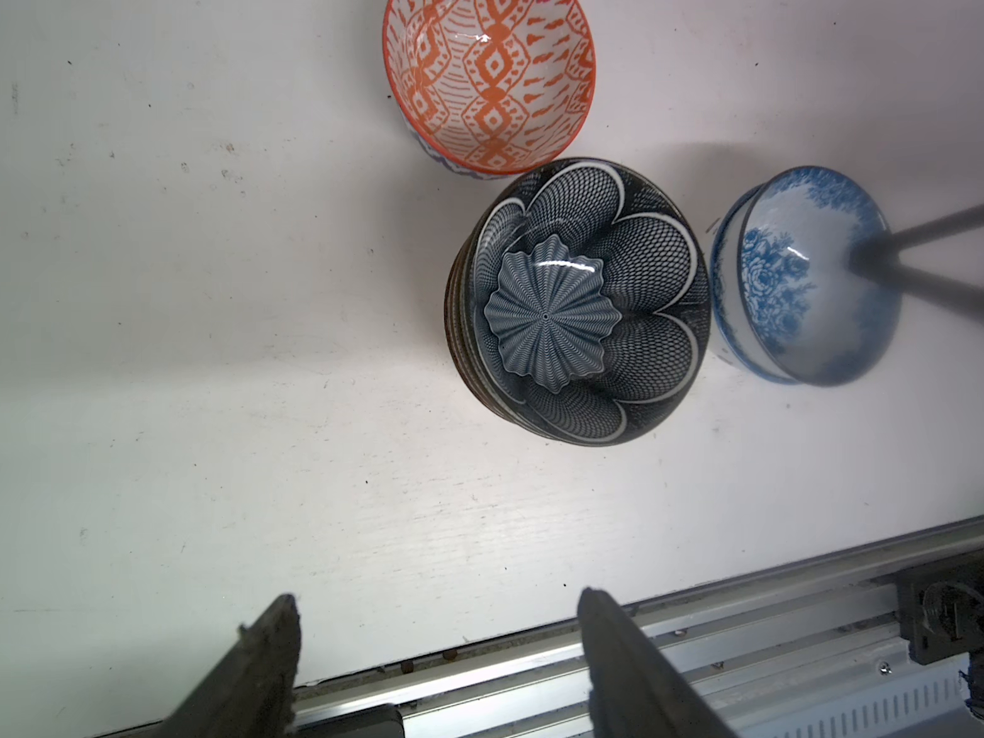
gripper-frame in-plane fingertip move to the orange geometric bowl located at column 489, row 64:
Right by 2.7 cm, then up by 13.0 cm
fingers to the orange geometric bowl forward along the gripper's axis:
25.7 cm
